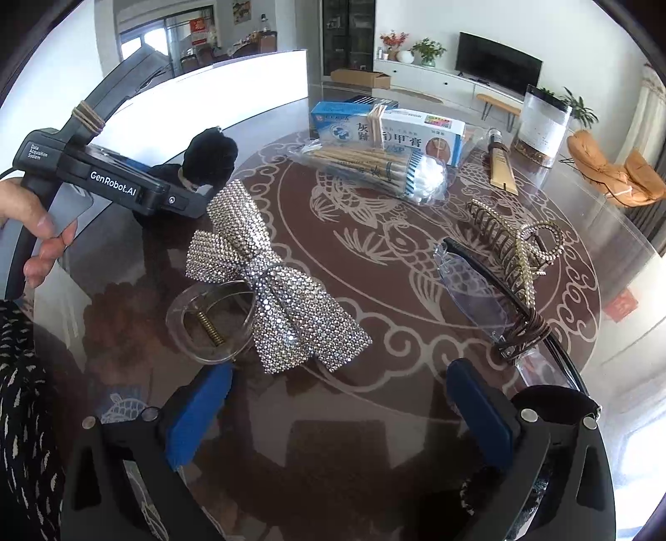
Tell me which of point (529, 378) and point (317, 208) is more distant from the lens.
(A) point (317, 208)
(B) point (529, 378)
-> A
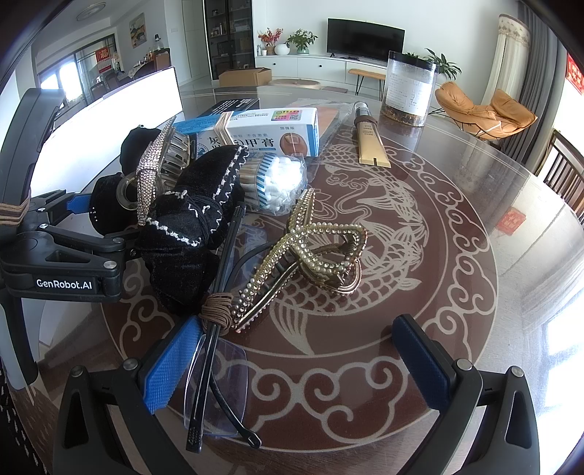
Tell me which of point (335, 150) and point (388, 183) is more distant from the lens.
(A) point (335, 150)
(B) point (388, 183)
-> A
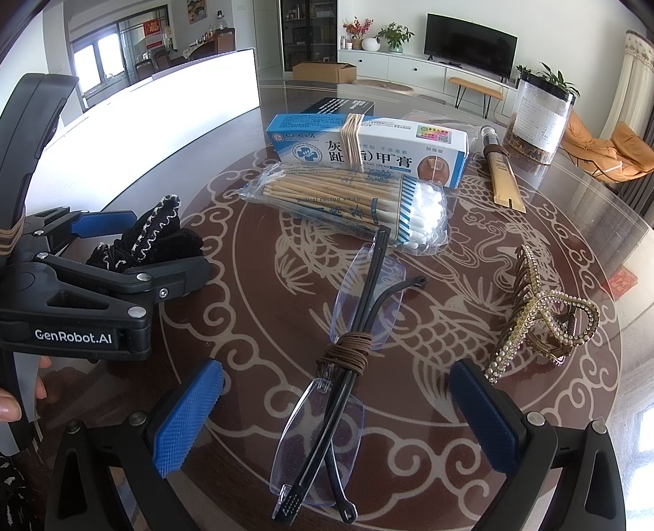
Tell me which of point (434, 166) and point (424, 447) is more distant from the lens.
(A) point (434, 166)
(B) point (424, 447)
-> A
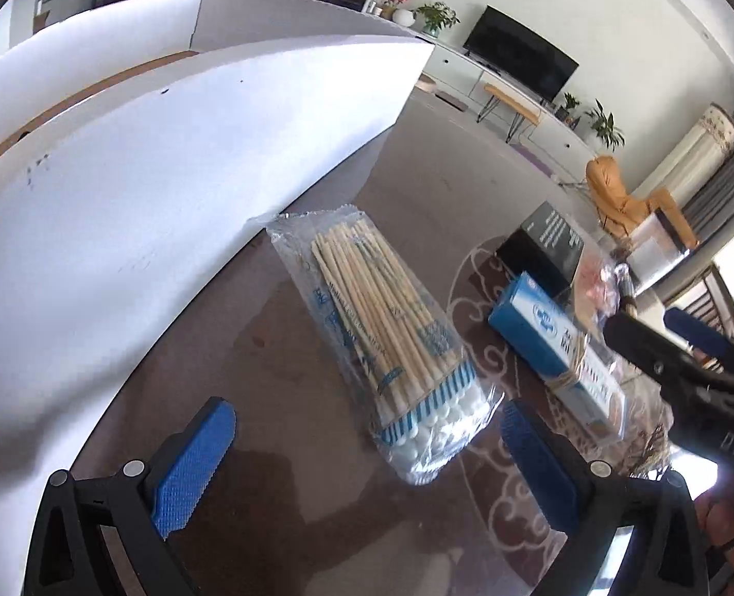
Tell me which of point (294, 158) and point (355, 562) is more distant from the lens.
(A) point (355, 562)
(B) point (294, 158)
-> B
